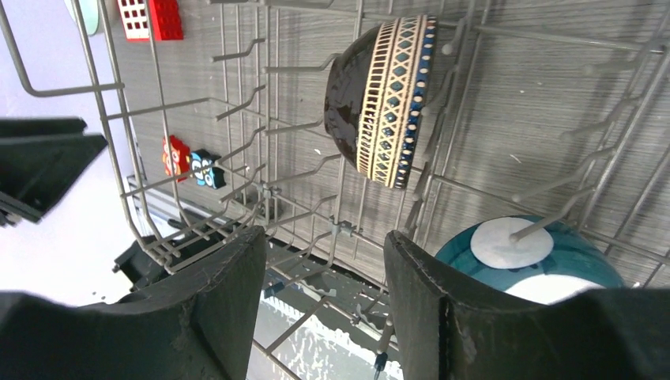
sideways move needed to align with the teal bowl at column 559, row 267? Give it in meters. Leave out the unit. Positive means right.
0.116

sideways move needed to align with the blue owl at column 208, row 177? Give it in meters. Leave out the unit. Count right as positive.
-0.180

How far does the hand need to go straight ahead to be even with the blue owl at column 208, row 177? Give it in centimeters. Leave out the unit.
26.7

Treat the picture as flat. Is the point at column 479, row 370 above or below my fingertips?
below

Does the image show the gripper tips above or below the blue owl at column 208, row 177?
below

